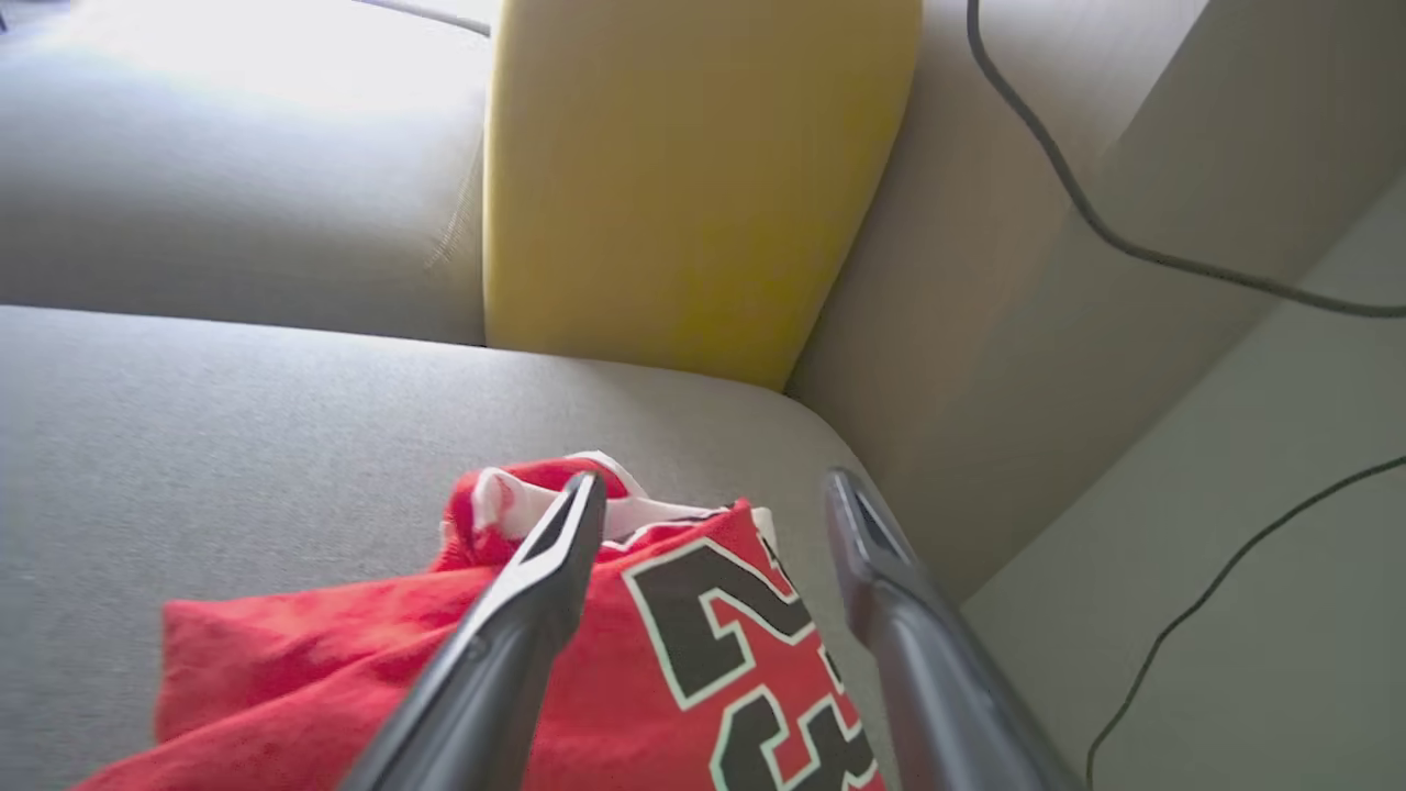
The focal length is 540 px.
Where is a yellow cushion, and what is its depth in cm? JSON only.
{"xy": [695, 117], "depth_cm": 37.0}
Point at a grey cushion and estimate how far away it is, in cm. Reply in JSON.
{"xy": [236, 457], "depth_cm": 26.1}
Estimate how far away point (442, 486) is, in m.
0.28
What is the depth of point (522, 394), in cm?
37.1
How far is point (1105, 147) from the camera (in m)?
0.31
